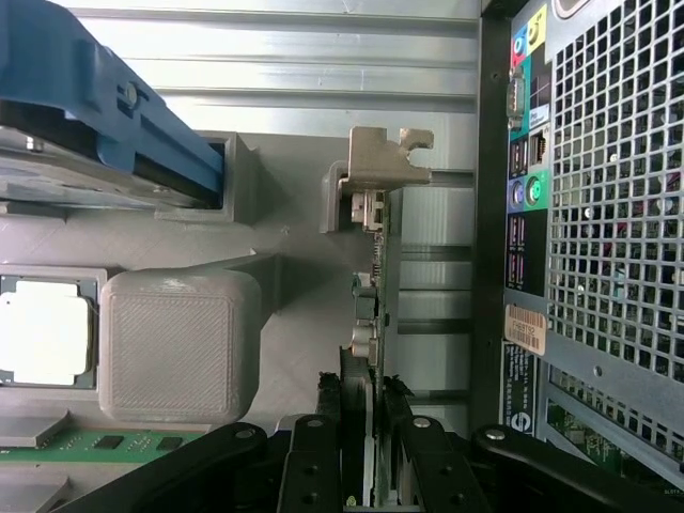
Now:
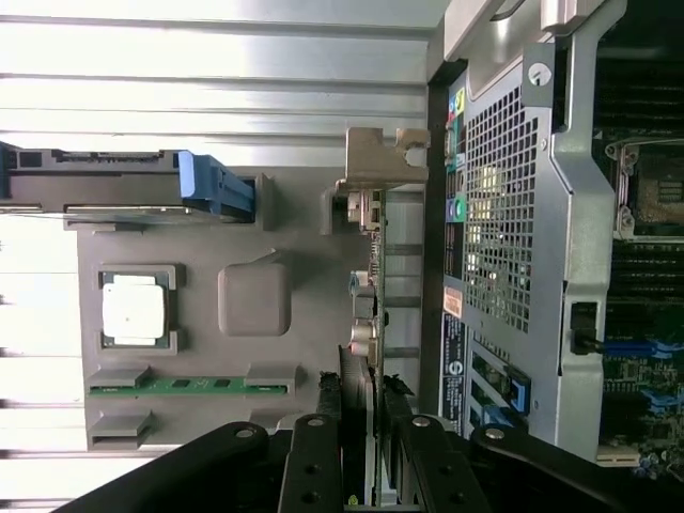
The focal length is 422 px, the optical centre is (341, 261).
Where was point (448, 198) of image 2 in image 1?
[512, 178]
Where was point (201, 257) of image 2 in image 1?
[150, 257]
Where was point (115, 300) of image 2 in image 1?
[16, 317]
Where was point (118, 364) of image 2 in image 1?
[22, 410]
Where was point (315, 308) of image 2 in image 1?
[313, 335]
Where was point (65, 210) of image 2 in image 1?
out of view
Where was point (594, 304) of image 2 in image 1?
out of view
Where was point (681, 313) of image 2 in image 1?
out of view
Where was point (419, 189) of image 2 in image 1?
[466, 169]
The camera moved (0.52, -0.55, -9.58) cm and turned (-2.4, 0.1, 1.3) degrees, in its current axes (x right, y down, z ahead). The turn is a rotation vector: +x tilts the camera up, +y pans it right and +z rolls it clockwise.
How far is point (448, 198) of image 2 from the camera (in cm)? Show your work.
In image 1: (512, 178)
Lens distortion: small
With the camera's turn undone = (512, 178) rotated by (2.4, -0.1, -1.3) degrees = (511, 156)
Shift in x = 511 - 448 = 63 px
Pixels from centre = 511 - 341 = 170 px
Depth = (focal length * move right - pixels from centre * move ahead) / shift = (422 * 0.52 - 170 * (-9.58)) / 63 = (219.44 - (-1628.6)) / 63 = 1848.04 / 63 = 29.3 cm
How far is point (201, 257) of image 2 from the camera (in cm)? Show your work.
In image 1: (150, 257)
Lens distortion: small
With the camera's turn undone = (150, 257) rotated by (2.4, -0.1, -1.3) degrees = (149, 244)
Shift in x = 149 - 201 = -52 px
Pixels from centre = 149 - 341 = -192 px
Depth = (focal length * move right - pixels from centre * move ahead) / shift = (422 * 0.52 - (-192) * (-9.58)) / (-52) = (219.44 - 1839.36) / (-52) = -1619.92 / (-52) = 31.2 cm
